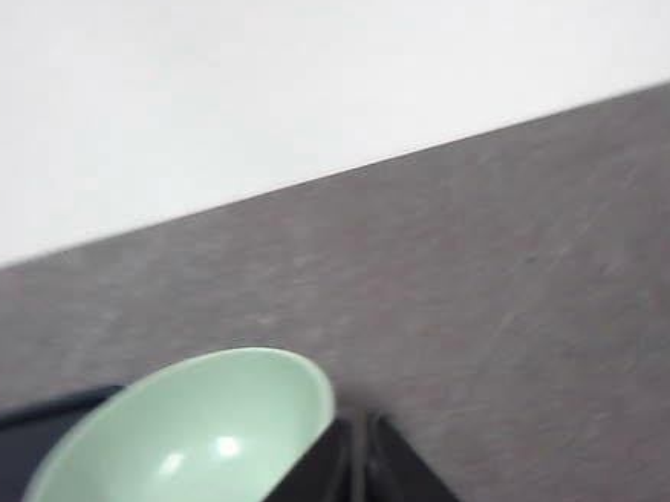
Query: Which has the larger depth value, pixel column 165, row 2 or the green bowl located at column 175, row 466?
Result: pixel column 165, row 2
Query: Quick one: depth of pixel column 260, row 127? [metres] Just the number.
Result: 0.717
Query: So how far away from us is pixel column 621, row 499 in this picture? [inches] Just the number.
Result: 10.6
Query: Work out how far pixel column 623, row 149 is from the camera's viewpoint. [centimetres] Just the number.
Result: 56.5
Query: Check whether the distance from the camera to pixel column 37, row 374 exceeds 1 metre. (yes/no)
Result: no
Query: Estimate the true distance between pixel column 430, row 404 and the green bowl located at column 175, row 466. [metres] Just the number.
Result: 0.140
